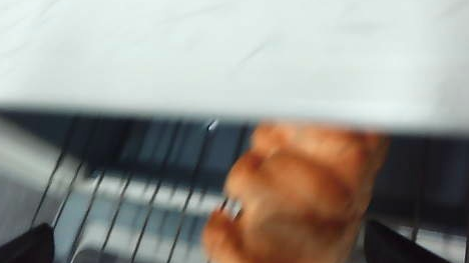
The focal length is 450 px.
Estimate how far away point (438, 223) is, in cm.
22.6
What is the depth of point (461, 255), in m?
0.216
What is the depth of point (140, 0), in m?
0.133
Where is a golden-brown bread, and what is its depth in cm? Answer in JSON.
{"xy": [302, 184], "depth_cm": 17.8}
